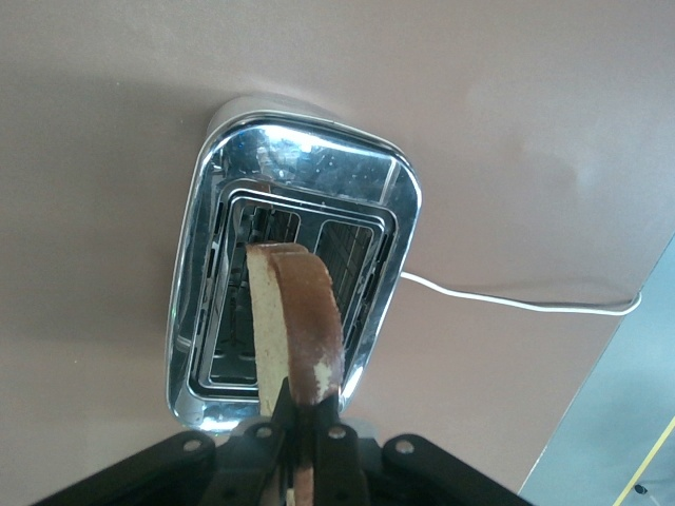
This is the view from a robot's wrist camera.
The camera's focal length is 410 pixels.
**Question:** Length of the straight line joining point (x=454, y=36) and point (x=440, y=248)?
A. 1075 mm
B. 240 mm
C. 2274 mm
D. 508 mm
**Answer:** B.

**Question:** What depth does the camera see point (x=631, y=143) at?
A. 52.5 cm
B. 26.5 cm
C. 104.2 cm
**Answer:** A.

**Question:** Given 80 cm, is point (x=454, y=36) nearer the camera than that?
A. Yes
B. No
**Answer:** A.

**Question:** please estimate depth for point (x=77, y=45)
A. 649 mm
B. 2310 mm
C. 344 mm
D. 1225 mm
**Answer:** C.

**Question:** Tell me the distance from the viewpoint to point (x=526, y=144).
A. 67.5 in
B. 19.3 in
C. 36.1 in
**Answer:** B.

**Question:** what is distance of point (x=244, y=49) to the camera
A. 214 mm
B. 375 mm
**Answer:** B.

